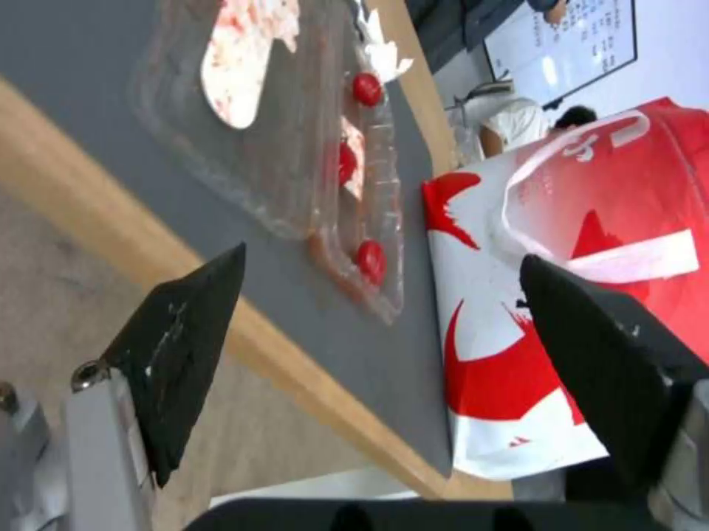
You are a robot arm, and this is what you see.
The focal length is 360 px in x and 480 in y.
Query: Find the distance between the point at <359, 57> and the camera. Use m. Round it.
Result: 0.37 m
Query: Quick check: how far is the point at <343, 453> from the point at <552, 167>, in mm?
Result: 1277 mm
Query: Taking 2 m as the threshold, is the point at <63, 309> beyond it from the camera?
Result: nope
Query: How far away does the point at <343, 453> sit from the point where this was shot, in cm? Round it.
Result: 145 cm
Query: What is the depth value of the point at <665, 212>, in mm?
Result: 288 mm
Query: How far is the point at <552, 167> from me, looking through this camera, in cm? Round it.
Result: 37 cm
